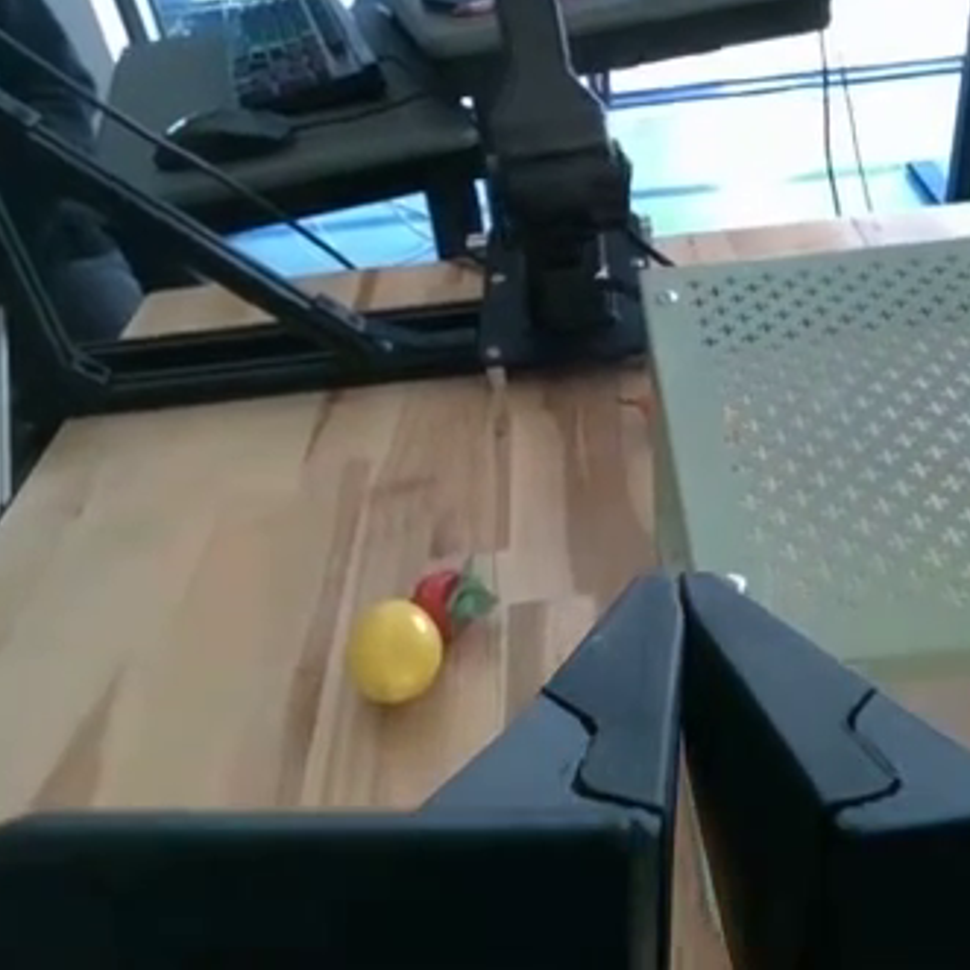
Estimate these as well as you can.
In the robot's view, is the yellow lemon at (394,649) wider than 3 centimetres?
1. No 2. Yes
2
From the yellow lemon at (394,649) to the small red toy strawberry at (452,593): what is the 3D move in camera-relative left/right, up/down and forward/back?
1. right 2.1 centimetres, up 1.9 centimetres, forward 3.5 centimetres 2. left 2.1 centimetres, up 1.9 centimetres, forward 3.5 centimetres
1
